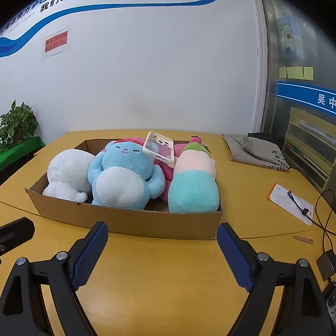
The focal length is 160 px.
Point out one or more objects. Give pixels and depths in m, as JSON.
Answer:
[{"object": "long plush toy", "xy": [193, 180], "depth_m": 0.285}, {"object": "pink plush toy", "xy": [167, 176], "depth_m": 0.396}, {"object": "crumpled grey cloth bag", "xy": [256, 149], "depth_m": 0.654}, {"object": "white card", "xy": [290, 201], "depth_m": 0.393}]

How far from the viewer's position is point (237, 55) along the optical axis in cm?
73.6

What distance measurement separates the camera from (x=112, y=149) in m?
0.336

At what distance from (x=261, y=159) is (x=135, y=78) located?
32.30 inches

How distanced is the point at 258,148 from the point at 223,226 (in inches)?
27.63

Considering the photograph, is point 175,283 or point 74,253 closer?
point 74,253

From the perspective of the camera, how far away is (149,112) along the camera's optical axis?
95.3 centimetres

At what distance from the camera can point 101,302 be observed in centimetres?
17.1

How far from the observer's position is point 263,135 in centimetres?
81.9

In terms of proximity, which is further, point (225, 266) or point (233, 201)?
point (233, 201)

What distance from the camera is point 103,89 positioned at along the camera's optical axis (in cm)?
87.7

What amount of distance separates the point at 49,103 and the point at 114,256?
48.08 inches

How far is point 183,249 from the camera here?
0.925 feet

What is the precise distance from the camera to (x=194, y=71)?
2.683ft

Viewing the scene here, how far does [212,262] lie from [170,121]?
2.844 ft

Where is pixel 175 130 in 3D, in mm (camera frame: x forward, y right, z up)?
(1002, 50, 245)

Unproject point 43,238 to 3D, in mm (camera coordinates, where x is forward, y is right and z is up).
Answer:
(257, -289, -160)

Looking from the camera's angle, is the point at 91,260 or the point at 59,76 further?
the point at 59,76
